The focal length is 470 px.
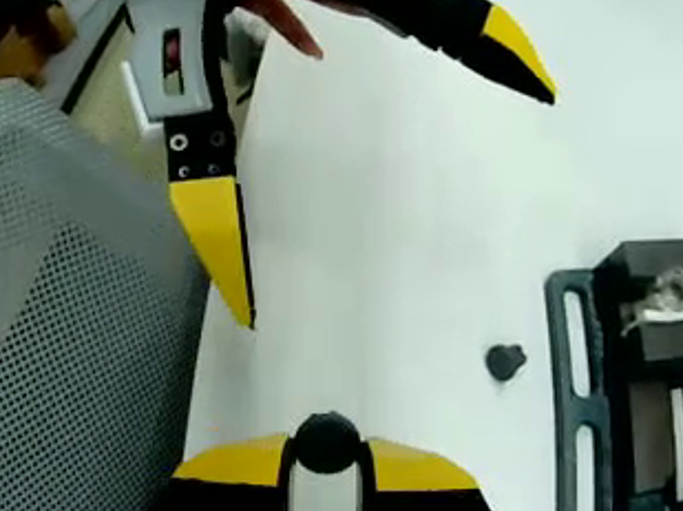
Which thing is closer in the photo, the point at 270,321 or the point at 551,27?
the point at 270,321

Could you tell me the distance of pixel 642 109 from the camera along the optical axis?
0.281 metres

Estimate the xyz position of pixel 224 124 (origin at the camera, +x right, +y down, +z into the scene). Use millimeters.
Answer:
(-36, -40, 139)

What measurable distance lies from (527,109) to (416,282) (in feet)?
0.488

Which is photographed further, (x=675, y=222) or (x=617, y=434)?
(x=675, y=222)

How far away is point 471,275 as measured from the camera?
0.792 feet

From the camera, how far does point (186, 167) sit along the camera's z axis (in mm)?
136

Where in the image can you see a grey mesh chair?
[3,383]

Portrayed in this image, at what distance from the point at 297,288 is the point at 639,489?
7.91 inches

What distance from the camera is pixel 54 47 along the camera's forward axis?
139.4cm

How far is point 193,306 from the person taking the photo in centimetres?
27.1

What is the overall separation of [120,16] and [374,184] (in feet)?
6.056

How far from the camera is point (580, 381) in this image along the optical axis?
0.207 metres

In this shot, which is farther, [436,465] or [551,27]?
[551,27]

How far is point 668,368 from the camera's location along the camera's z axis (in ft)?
0.559

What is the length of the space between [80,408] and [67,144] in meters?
0.133

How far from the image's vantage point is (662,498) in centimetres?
15.4

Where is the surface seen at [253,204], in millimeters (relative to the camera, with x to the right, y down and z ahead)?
(-53, -30, 277)
